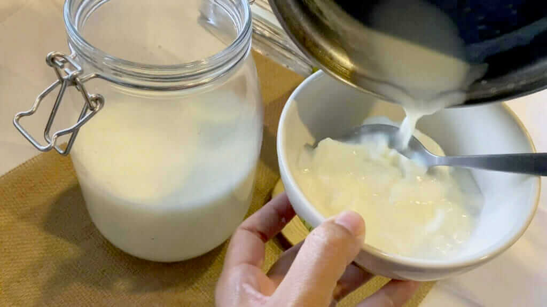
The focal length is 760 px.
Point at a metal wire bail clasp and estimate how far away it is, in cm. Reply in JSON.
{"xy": [64, 80], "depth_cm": 40.4}
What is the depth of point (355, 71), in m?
0.42
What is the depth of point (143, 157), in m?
0.45
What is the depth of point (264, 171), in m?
0.56
